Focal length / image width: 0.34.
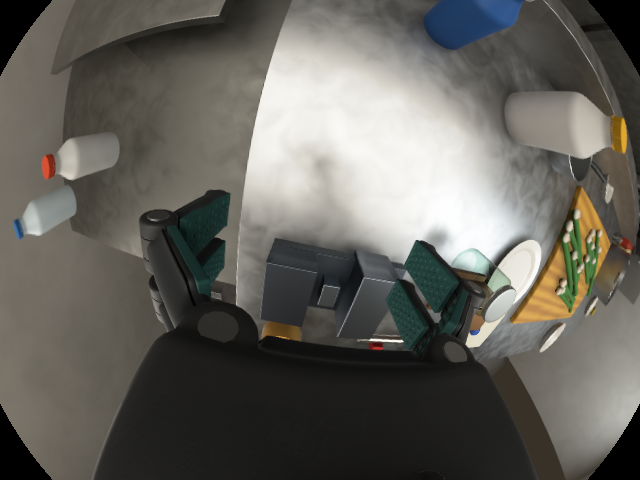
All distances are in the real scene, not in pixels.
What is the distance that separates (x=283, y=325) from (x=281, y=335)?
3.1 cm

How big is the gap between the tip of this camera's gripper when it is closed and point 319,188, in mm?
242

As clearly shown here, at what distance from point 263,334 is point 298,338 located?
0.083 meters

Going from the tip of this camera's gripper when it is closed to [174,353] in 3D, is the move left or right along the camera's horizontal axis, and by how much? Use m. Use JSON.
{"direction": "left", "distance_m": 0.022}

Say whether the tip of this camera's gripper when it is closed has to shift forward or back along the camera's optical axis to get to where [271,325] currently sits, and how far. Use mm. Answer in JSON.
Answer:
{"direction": "forward", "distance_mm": 346}

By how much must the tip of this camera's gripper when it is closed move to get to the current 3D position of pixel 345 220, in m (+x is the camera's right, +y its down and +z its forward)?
(0.046, -0.043, 0.249)

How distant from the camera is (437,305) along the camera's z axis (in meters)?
0.093

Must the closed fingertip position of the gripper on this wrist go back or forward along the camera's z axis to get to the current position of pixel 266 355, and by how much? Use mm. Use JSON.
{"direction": "back", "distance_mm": 96}

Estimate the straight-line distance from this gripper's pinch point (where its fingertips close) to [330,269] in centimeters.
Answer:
26.9

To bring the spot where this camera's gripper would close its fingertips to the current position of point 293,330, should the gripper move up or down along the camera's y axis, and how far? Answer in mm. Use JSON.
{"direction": "down", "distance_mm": 203}

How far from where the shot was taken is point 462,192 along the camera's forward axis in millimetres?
354

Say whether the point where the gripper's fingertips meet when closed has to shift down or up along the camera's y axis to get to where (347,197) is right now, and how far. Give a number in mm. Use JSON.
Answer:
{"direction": "up", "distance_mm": 80}

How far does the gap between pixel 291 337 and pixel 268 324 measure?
2.72 inches

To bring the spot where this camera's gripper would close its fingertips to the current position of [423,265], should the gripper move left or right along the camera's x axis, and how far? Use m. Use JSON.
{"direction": "right", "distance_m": 0.060}

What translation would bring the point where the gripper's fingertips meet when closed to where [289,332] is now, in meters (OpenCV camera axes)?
(-0.069, 0.203, 0.333)

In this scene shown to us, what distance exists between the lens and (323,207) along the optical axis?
0.367 metres

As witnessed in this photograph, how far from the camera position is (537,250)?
403 millimetres

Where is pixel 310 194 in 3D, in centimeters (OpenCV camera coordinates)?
(-1.6, -7.6, 35.6)

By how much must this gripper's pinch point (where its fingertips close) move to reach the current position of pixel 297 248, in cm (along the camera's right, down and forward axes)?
(-3.8, 0.6, 24.5)

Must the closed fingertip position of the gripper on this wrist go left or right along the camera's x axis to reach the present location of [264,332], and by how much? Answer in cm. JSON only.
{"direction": "left", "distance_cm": 12.9}
